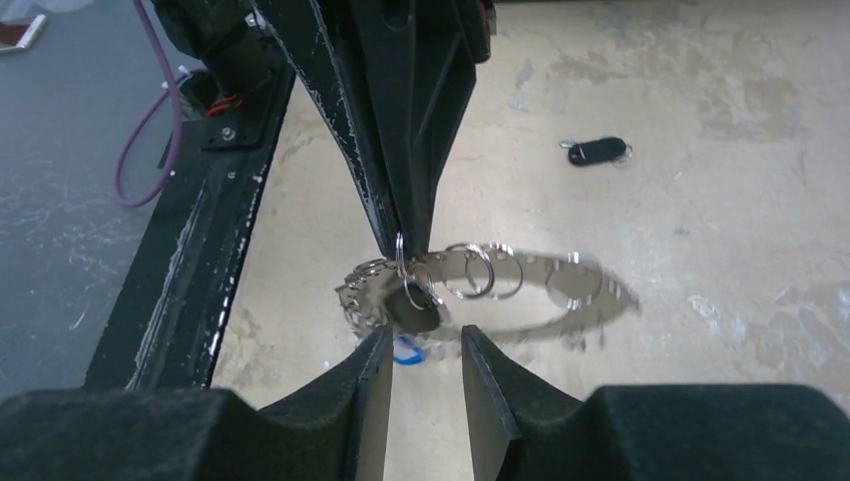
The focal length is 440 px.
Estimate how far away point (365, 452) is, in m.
0.083
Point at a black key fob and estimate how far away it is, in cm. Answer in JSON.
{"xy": [600, 150], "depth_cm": 37.4}
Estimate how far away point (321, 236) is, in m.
0.392
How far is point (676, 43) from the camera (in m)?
0.421
